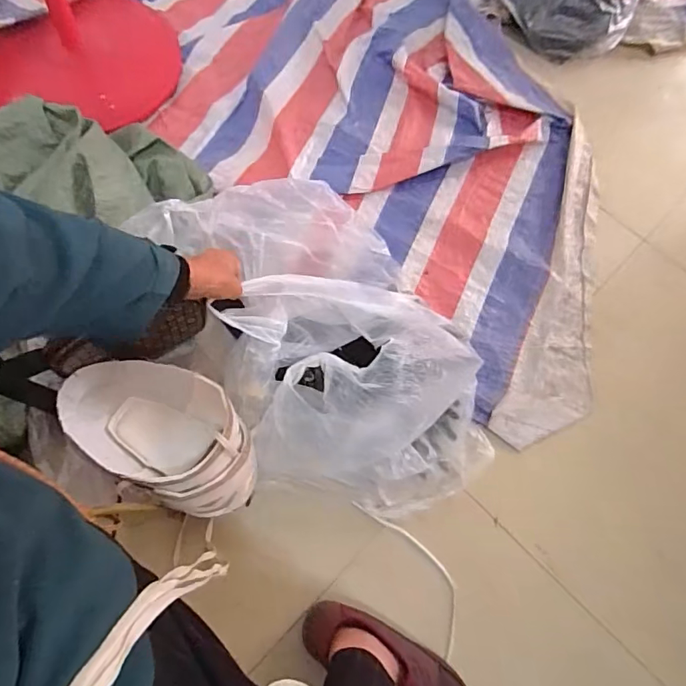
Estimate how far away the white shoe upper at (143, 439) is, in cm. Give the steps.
Edges: (63, 382), (252, 492)
Real size ≈ 29.5 cm
Size in the image = √((252 − 63)² + (492 − 382)²) = 219 px
Focal length ≈ 480 px
Distance = focal length × real size / size in the image = 480 × 29.5 / 219 = 64.7 cm
